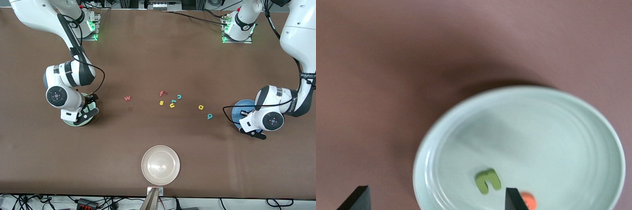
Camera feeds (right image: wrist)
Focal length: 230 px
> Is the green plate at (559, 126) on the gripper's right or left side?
right
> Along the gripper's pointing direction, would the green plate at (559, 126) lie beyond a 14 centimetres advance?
no
